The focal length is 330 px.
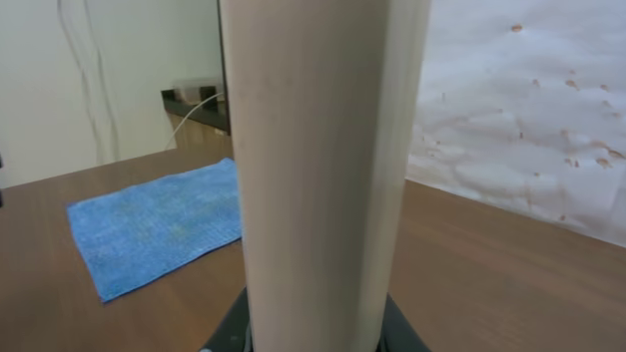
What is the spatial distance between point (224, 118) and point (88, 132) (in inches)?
23.33

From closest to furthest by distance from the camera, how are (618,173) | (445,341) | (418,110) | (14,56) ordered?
1. (445,341)
2. (618,173)
3. (418,110)
4. (14,56)

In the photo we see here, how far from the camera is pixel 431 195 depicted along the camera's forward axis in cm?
53.8

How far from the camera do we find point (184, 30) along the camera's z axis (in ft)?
4.615

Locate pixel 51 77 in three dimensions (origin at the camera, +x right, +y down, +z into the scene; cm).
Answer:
(-93.5, -35.4, 115.6)

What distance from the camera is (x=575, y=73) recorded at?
15.34 inches

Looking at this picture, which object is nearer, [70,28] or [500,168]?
[500,168]

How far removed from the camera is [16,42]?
42.19 inches

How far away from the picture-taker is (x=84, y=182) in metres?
0.650

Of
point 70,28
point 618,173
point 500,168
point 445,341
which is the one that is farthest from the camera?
point 70,28

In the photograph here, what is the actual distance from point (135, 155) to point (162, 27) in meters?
0.552

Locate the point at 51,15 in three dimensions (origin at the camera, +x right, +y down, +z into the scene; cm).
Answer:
(-89.5, -55.0, 110.9)

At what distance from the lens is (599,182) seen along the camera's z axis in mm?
397

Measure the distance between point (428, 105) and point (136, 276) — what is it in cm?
48.7

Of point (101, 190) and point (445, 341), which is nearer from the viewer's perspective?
point (445, 341)

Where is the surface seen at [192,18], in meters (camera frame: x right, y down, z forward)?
(-0.524, -0.685, 1.414)

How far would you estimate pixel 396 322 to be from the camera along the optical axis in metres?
0.069

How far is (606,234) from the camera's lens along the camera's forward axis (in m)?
0.403

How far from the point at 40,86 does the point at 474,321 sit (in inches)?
57.73

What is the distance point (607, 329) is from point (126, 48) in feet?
5.084

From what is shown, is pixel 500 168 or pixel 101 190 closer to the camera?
pixel 500 168

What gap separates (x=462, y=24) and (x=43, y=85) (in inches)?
53.43

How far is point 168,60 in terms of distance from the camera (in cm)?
140.1
